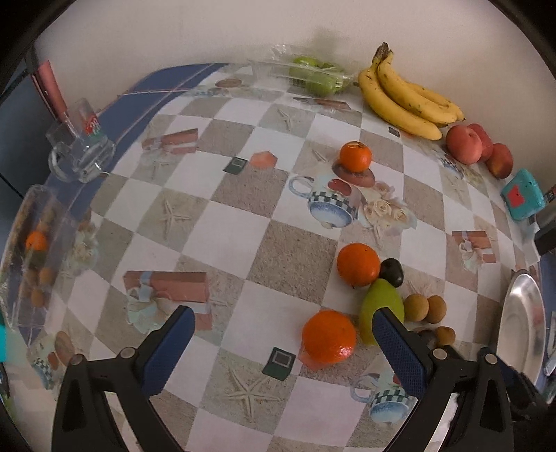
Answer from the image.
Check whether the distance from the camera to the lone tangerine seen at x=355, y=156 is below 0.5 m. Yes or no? Yes.
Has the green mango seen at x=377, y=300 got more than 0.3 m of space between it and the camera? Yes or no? No.
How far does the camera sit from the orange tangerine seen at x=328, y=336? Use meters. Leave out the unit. 0.132
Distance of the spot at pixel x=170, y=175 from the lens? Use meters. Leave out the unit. 0.220
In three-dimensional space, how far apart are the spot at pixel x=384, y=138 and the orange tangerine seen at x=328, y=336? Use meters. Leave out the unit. 0.274
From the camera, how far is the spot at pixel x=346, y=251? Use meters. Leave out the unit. 0.165
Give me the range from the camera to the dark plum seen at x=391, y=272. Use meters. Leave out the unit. 0.164
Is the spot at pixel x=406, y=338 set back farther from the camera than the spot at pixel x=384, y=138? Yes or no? No.
